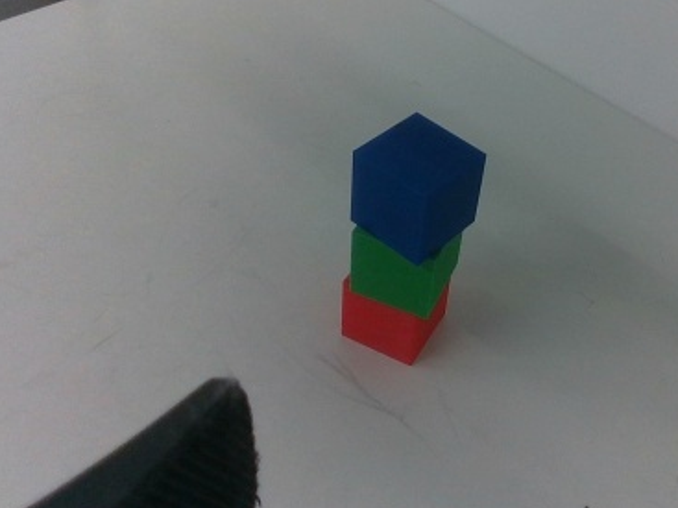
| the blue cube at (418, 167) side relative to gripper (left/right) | Left. |
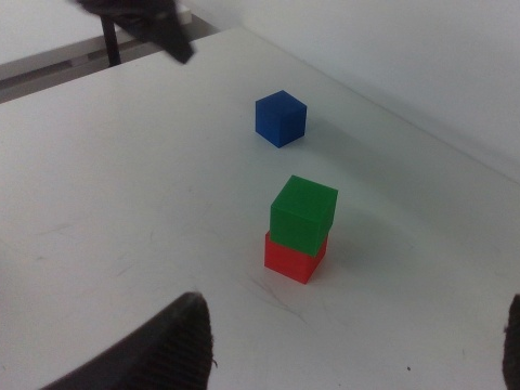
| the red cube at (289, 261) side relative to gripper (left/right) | Left. |
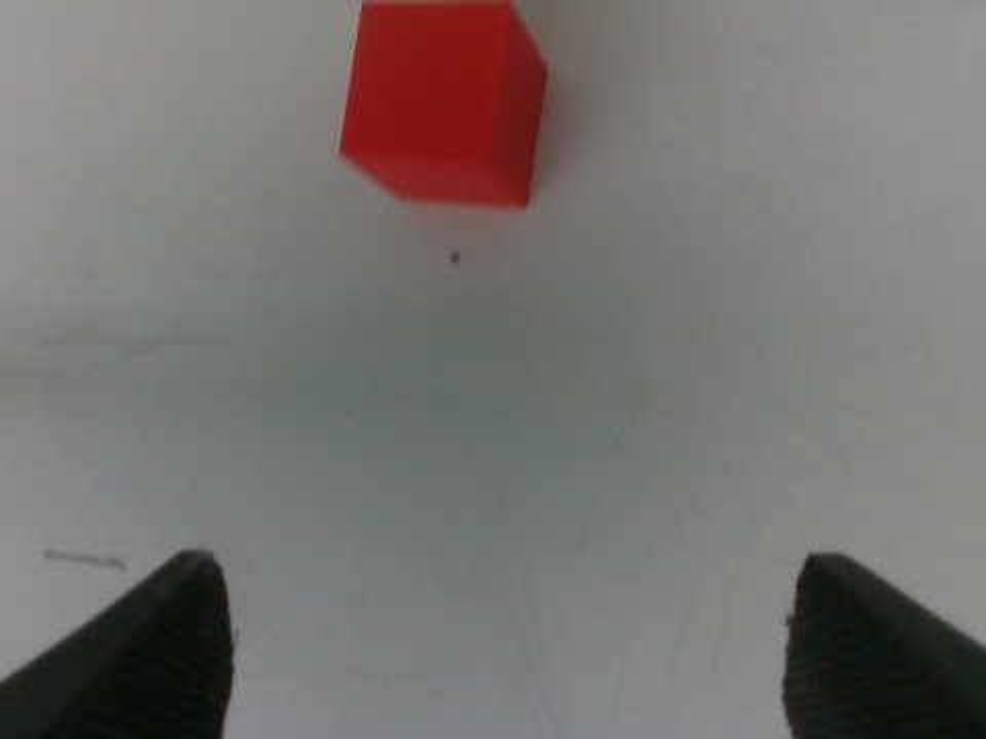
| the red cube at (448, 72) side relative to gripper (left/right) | Left. |
